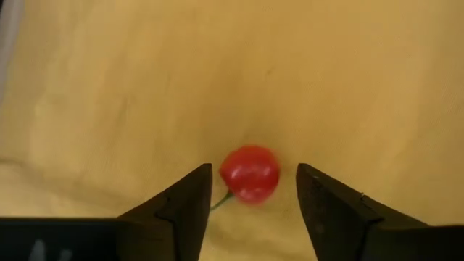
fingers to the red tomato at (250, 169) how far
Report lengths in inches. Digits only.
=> 0.6
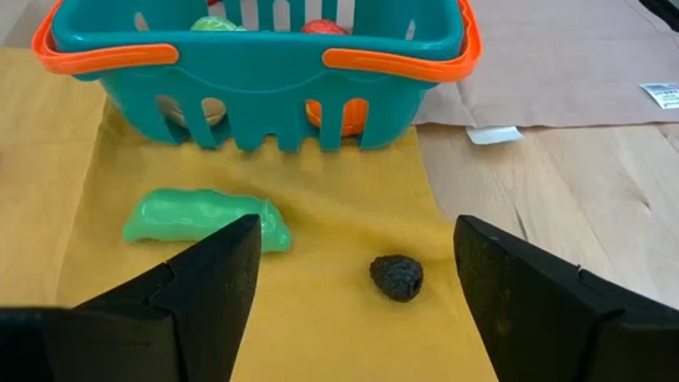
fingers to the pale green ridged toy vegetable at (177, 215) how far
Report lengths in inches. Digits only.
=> 5.3
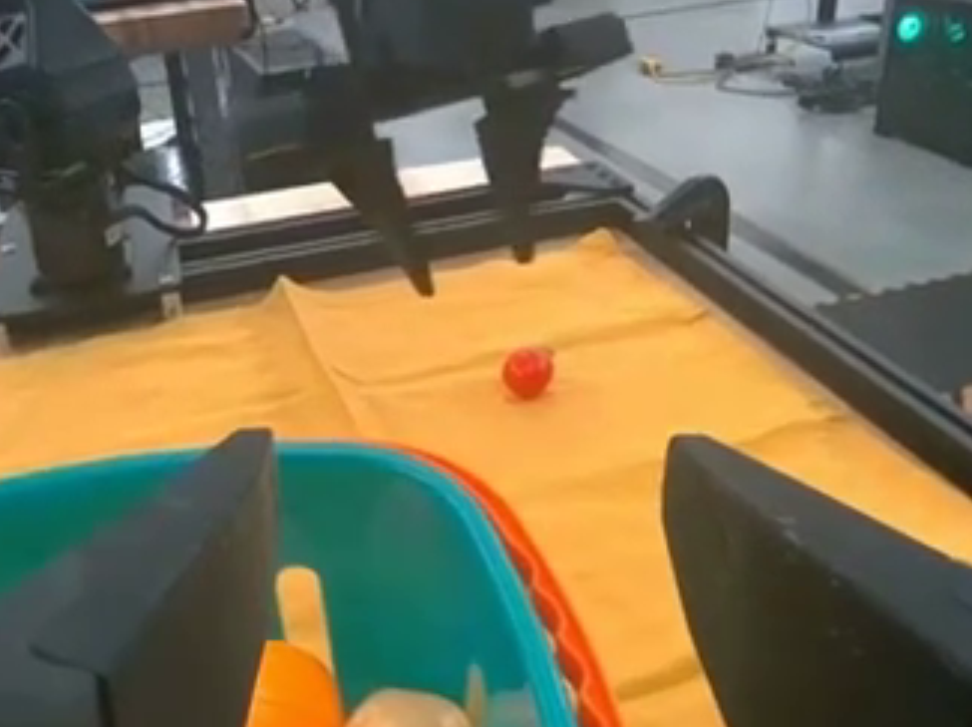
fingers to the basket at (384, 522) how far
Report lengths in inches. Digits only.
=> 7.5
